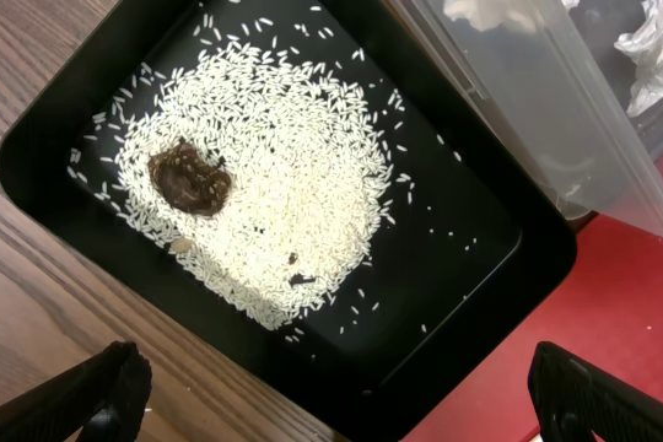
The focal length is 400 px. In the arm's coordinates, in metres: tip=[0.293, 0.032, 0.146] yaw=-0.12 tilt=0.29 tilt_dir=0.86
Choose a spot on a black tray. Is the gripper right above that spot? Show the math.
Black tray: pixel (383, 368)
Spot straight below the gripper: (297, 223)
Gap right in the image: about 0.060 m
Gap up in the image: about -0.109 m
Image right, in the arm's axes = (cos(yaw), sin(yaw)) = (cos(-0.12), sin(-0.12)) = (0.993, -0.120)
Image up, in the arm's axes = (-sin(yaw), cos(yaw)) = (0.120, 0.993)
Move = gap right * image right + gap up * image up = 0.060 * (0.993, -0.120) + (-0.109) * (0.120, 0.993) = (0.046, -0.115) m
New position = tip + move = (0.293, 0.032) + (0.046, -0.115) = (0.339, -0.083) m
Distance to move = sqrt(0.046^2 + (-0.115)^2) = 0.124 m
Lined up (within 0.02 m)? 0.124 >= 0.02, so no
